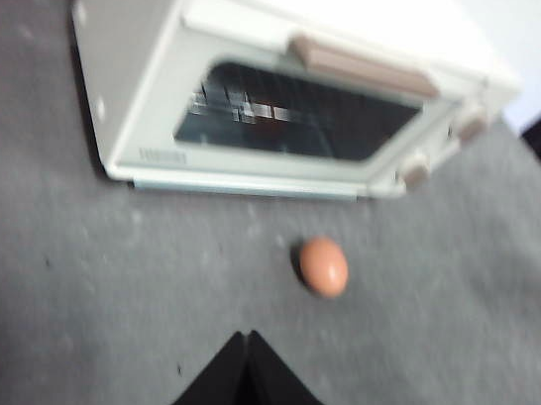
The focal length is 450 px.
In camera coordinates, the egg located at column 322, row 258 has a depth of 42.7 centimetres.
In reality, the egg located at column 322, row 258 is 4.4 centimetres wide.
